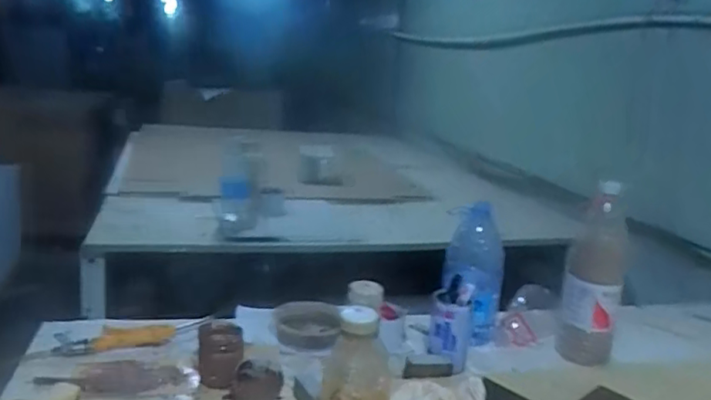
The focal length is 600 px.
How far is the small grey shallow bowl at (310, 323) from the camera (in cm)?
102.3
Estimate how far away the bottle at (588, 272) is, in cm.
100.6
